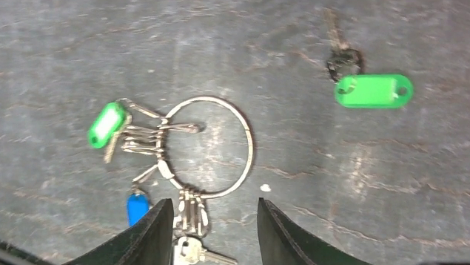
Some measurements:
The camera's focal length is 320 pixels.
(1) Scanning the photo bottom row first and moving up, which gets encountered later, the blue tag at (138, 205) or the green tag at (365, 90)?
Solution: The green tag
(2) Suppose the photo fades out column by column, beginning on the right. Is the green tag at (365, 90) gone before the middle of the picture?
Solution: Yes
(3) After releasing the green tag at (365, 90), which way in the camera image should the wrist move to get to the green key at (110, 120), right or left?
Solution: Left
